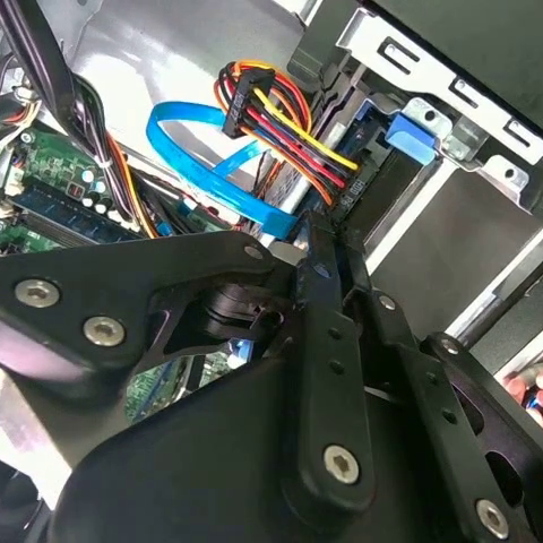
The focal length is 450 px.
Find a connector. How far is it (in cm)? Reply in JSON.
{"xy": [257, 78], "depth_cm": 14.9}
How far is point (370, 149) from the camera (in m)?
0.16
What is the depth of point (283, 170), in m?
0.23
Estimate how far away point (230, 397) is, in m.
0.07
